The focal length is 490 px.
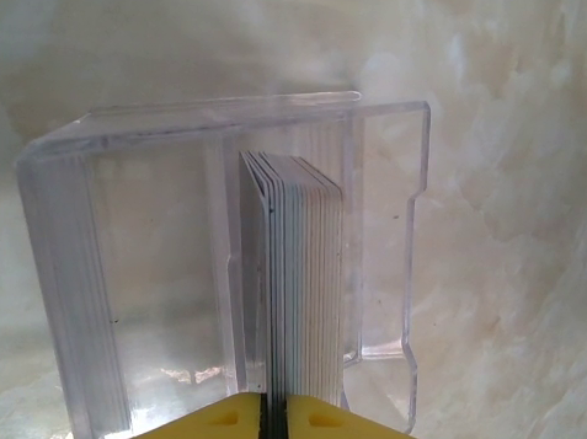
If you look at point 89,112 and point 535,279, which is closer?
point 89,112

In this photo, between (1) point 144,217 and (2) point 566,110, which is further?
(2) point 566,110

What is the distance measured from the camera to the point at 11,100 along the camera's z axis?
0.11m

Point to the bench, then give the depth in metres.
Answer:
[526,188], 0.248 metres

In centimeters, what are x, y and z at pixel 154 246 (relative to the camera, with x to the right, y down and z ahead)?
(-4.1, 0.8, 14.0)

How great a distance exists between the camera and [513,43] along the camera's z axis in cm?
21.8

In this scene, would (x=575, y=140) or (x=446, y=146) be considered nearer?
(x=446, y=146)

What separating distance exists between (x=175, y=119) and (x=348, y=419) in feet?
0.31

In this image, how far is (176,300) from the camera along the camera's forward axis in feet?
0.48

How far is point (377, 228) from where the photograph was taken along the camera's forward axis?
19.2cm

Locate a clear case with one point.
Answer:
[155,250]

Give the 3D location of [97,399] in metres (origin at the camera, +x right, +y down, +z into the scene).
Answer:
(-0.058, 0.054, 0.139)

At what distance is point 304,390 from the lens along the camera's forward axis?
8.9 cm

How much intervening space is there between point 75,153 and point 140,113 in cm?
2.0

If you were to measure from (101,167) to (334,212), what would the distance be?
0.07 meters

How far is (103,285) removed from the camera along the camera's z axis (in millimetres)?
134

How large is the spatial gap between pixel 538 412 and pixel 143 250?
0.955ft

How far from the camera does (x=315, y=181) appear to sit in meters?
0.09

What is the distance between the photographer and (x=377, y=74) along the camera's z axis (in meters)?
0.18
